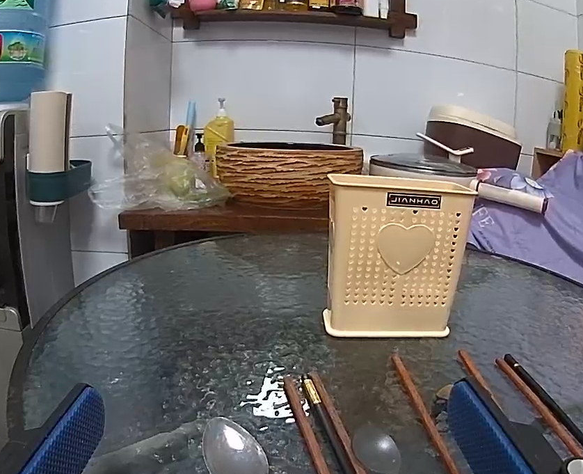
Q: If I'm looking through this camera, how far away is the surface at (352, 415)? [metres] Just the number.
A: 0.303
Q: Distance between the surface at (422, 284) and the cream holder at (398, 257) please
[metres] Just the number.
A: 0.041
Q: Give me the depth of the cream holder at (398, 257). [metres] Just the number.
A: 0.400
